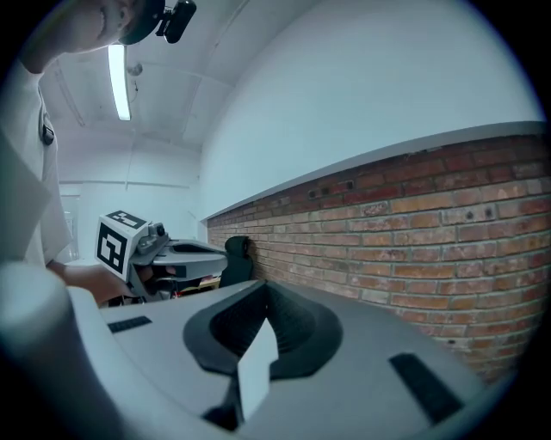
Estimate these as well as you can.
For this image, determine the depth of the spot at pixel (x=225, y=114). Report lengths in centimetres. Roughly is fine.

129 cm

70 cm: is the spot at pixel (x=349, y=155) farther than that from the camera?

No

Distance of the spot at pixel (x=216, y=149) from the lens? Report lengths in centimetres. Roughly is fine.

144 cm

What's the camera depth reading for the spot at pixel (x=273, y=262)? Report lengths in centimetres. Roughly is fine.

85 cm

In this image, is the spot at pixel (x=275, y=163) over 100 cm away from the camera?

No

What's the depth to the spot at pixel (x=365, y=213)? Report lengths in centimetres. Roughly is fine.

45 cm

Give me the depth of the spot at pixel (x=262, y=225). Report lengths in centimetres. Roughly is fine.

95 cm

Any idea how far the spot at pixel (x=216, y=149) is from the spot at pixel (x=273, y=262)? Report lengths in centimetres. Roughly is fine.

148 cm

